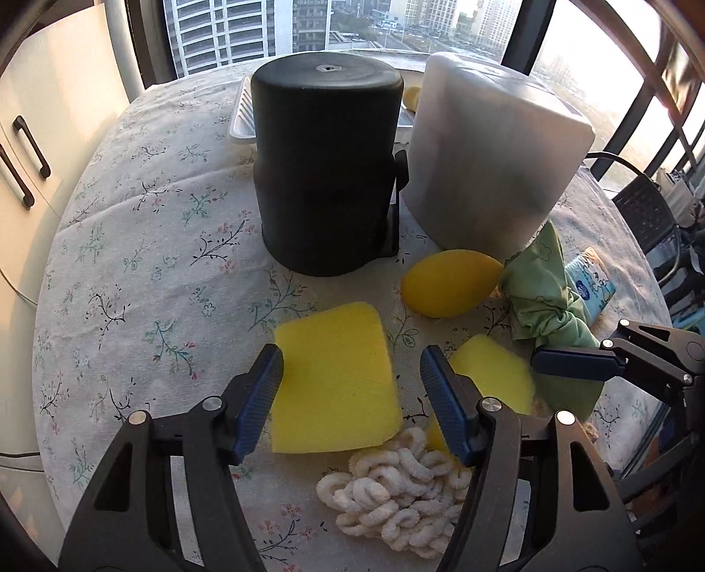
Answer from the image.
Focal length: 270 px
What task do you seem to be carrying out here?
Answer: Picking up or sorting tabletop objects
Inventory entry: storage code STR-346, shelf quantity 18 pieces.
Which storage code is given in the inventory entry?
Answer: STR-346
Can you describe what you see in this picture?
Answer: Your dark gripper fingers reach over a table with a floral cloth, holding yellow sponge-like pieces, a yellow oval object, a bundle of pale cord, a green cloth item, and a black and a whitish container, with tall buildings visible through the window behind.
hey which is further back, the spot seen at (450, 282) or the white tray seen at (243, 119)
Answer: The white tray
